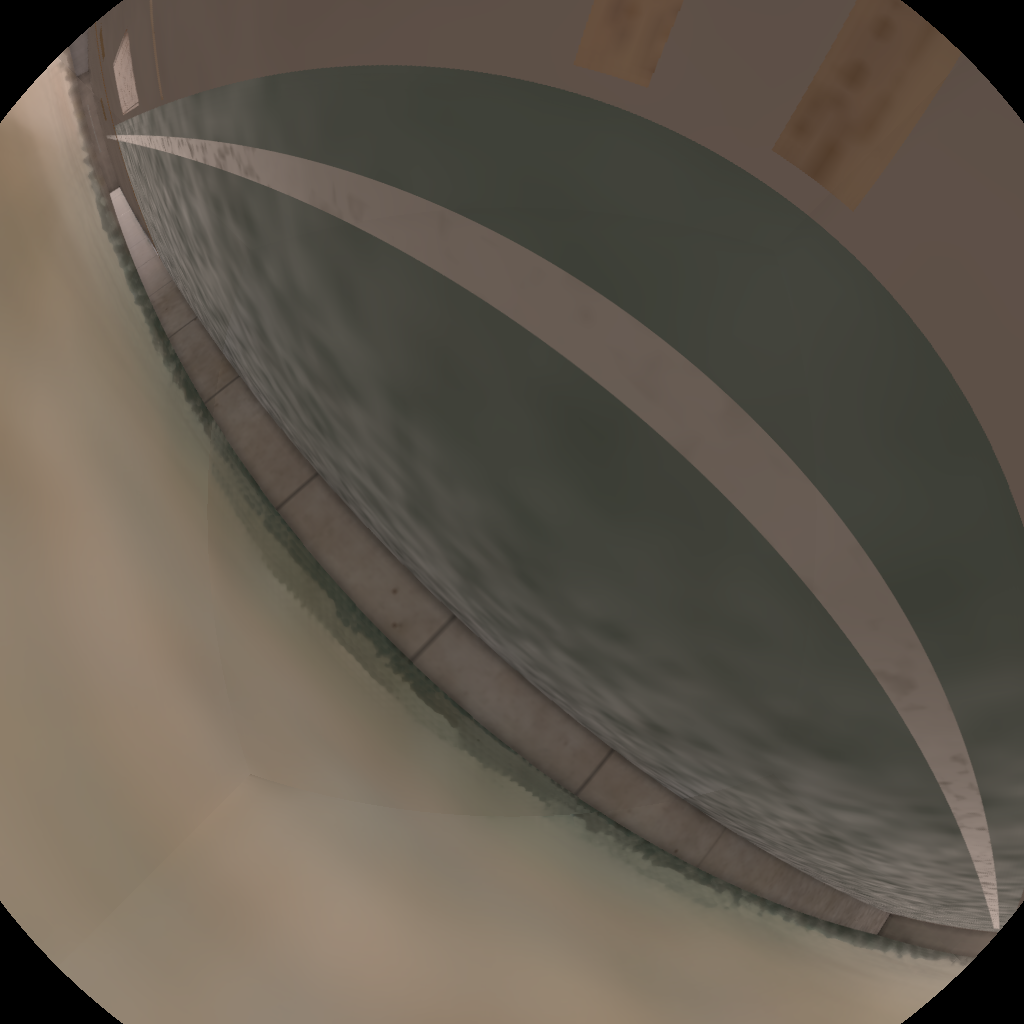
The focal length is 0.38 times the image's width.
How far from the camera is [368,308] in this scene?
0.262 m

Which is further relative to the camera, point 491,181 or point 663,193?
point 491,181

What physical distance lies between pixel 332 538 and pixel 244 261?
934mm

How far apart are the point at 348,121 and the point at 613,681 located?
25.22 inches

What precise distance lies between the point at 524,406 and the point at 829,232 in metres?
0.183

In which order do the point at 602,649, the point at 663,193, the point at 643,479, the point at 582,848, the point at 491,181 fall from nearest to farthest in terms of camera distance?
the point at 663,193
the point at 491,181
the point at 643,479
the point at 582,848
the point at 602,649

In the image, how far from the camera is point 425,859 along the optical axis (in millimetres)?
102

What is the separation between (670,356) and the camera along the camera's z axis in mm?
135

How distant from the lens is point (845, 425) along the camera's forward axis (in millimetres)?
97

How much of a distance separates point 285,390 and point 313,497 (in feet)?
1.849

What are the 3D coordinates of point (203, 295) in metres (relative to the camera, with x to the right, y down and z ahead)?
(-1.013, -0.711, 0.844)

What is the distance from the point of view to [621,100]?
0.068m

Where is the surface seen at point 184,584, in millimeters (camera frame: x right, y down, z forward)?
(-147, 33, 128)

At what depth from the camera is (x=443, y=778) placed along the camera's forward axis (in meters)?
0.231

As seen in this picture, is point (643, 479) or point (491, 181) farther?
point (643, 479)

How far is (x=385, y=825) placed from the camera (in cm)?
10.8

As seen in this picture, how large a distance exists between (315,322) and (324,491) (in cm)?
98.4

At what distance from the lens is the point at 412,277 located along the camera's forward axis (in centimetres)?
20.3

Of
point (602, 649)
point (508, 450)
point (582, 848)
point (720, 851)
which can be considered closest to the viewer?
point (508, 450)

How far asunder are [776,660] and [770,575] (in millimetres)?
90

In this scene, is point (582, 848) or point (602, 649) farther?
point (602, 649)

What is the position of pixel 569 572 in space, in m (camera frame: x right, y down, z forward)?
(0.052, 0.055, 0.345)

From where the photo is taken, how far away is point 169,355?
2.755 feet
